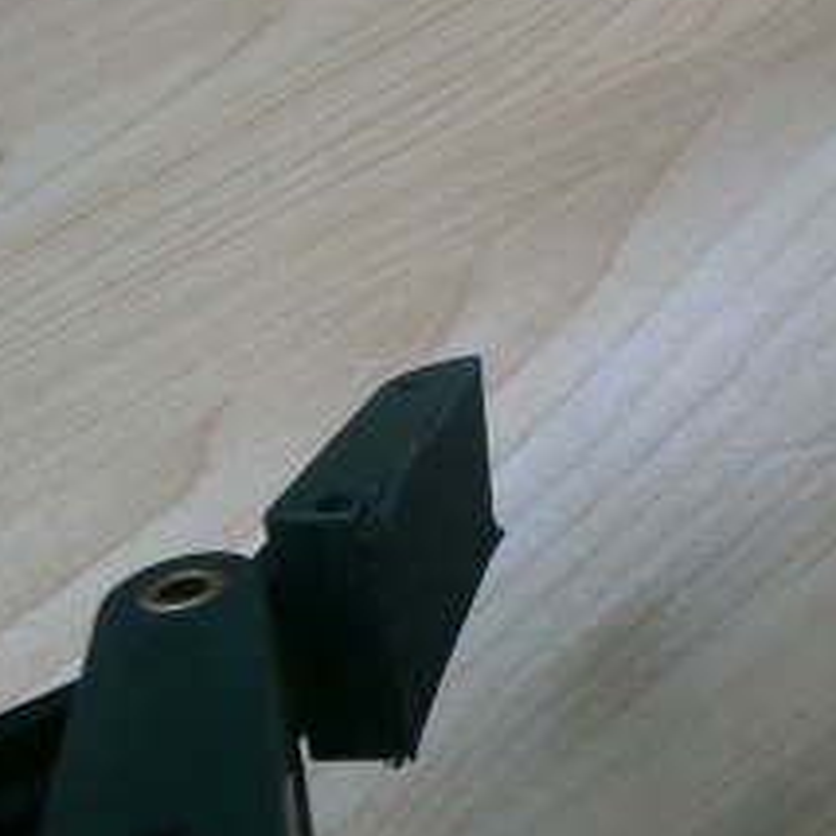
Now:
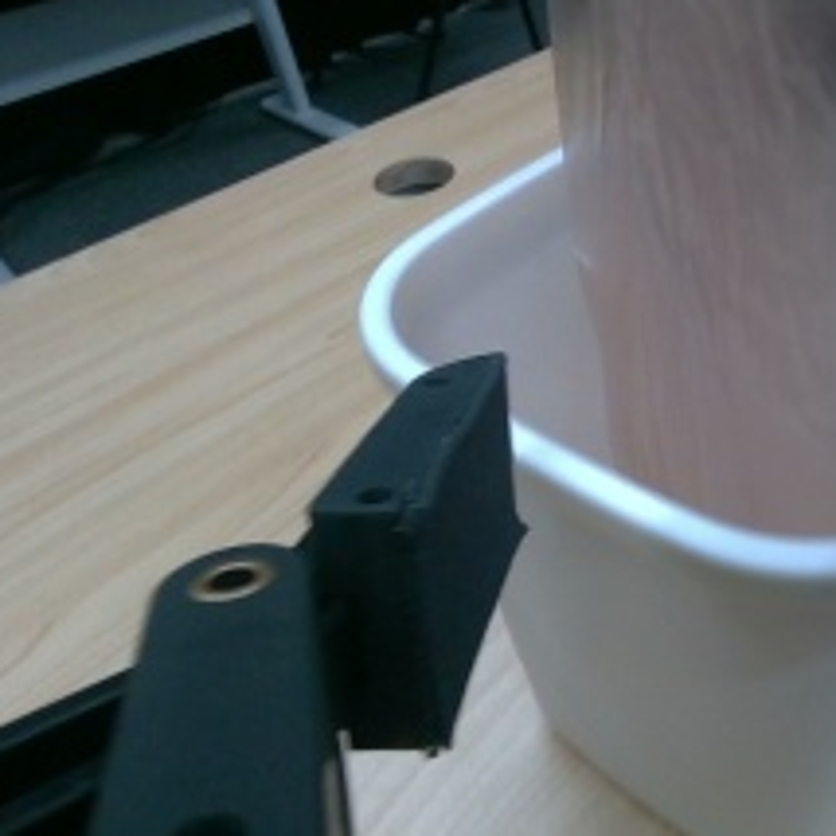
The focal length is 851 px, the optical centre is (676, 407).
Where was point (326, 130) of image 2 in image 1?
out of view
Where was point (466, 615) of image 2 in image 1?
on the gripper
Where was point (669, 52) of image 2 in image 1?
out of view
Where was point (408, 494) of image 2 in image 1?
on the gripper
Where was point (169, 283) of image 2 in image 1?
out of view
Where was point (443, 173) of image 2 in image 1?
out of view
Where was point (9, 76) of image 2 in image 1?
out of view
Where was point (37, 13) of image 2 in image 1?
out of view
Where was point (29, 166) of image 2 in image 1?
out of view
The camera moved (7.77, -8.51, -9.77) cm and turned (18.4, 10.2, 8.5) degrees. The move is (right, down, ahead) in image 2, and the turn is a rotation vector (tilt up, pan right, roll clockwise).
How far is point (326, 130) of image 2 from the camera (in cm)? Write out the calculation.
Same point in image 1: out of view, so can't triangulate
Depth ≈ 192.8 cm
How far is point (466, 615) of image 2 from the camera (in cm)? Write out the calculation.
Same point in image 1: it moves with the camera, so can't triangulate
Depth ≈ 8.6 cm
